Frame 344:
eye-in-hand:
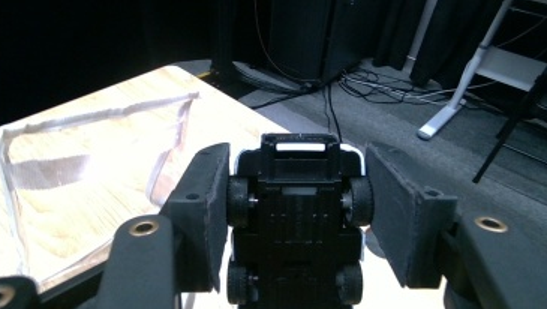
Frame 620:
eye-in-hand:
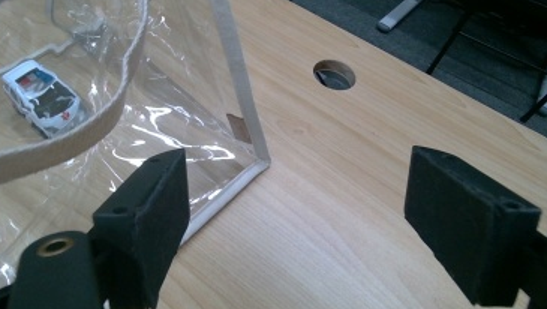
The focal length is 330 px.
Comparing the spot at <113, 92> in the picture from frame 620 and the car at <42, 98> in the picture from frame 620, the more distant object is the spot at <113, 92> in the picture from frame 620.
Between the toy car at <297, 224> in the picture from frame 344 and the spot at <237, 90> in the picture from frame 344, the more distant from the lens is the spot at <237, 90> in the picture from frame 344.
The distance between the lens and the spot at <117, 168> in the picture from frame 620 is 0.3 m.
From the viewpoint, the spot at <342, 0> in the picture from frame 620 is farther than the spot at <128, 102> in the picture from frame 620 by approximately 1.3 m.
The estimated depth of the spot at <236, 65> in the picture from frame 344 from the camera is 1.8 m.
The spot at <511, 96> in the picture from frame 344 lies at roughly 1.7 m from the camera.
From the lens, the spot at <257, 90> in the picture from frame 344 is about 1.8 m away.
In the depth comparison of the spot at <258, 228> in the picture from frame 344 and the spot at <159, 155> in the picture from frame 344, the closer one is the spot at <258, 228> in the picture from frame 344.
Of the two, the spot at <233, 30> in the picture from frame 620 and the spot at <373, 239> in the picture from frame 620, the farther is the spot at <373, 239> in the picture from frame 620.
